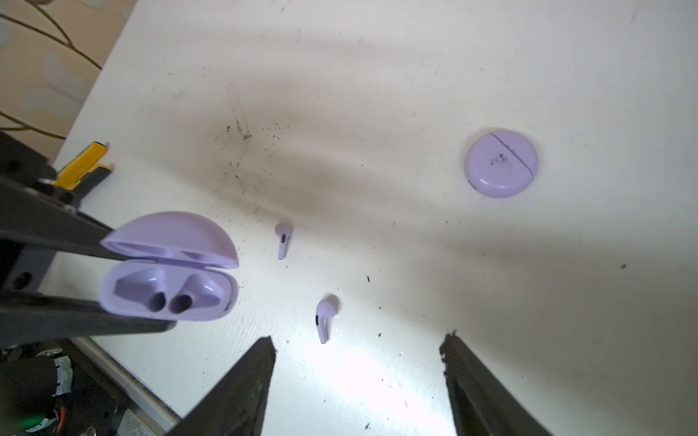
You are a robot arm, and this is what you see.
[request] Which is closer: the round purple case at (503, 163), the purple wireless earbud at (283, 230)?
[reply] round purple case
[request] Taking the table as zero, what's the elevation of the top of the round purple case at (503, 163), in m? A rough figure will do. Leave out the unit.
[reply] 0.02
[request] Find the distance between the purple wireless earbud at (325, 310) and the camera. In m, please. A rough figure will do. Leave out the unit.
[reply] 0.20
